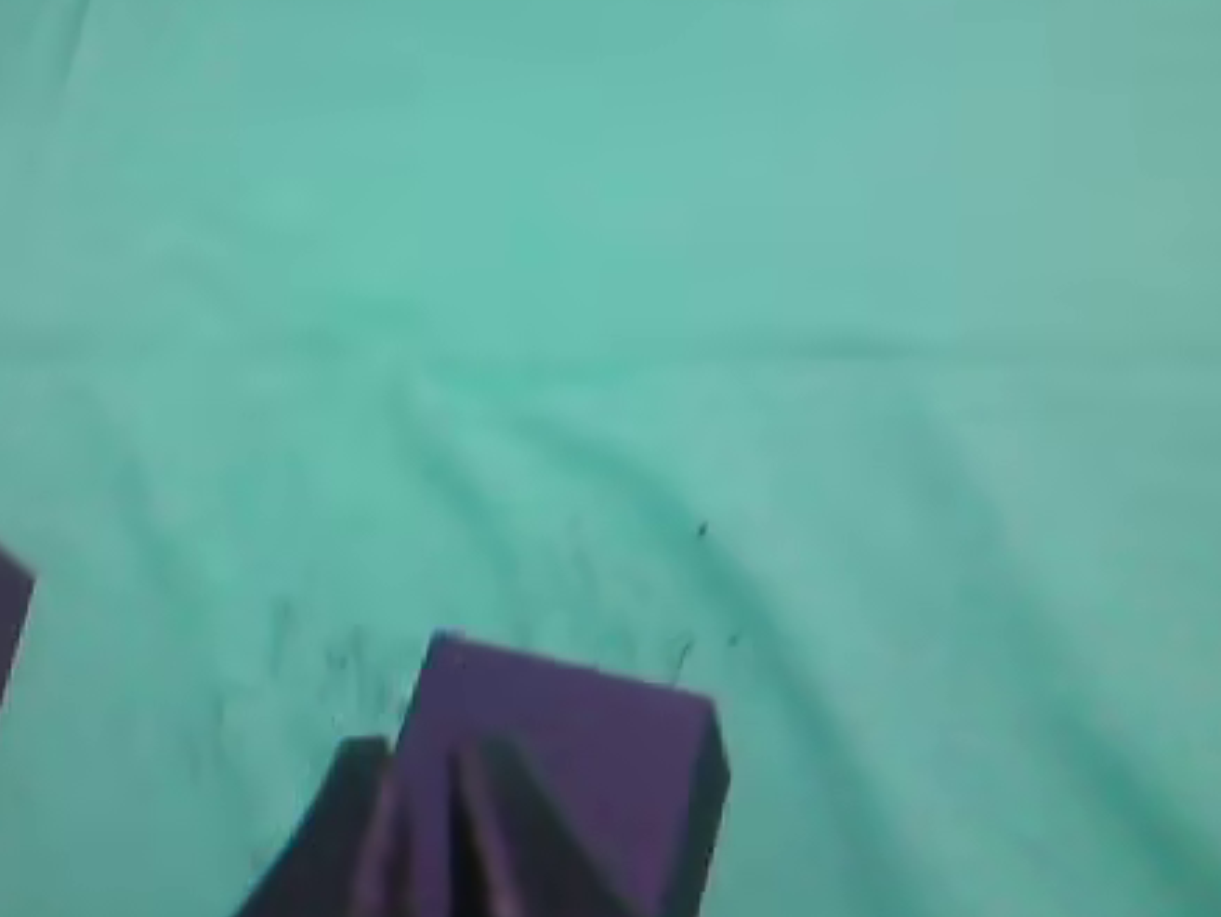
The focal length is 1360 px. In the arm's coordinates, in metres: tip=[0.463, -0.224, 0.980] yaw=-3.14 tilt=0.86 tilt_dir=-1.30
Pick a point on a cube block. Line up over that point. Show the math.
Cube block: at (572, 742)
Going straight down, the gripper lands at: (615, 860)
Error right in the image ≈ -0.007 m
Error up in the image ≈ 0.021 m
Image right, in the arm's axes = (cos(yaw), sin(yaw)) = (cos(-3.14), sin(-3.14)) = (-1.000, -0.002)
Image up, in the arm's axes = (-sin(yaw), cos(yaw)) = (0.002, -1.000)
Move = error right * image right + error up * image up = -0.007 * (-1.000, -0.002) + 0.021 * (0.002, -1.000) = (0.007, -0.021) m
Goal = tip + move = (0.463, -0.224) + (0.007, -0.021) = (0.470, -0.245) m
Length of the move = sqrt(0.007^2 + (-0.021)^2) = 0.022 m
Lined up before moving (within 0.02 m)? 0.022 >= 0.02, so no
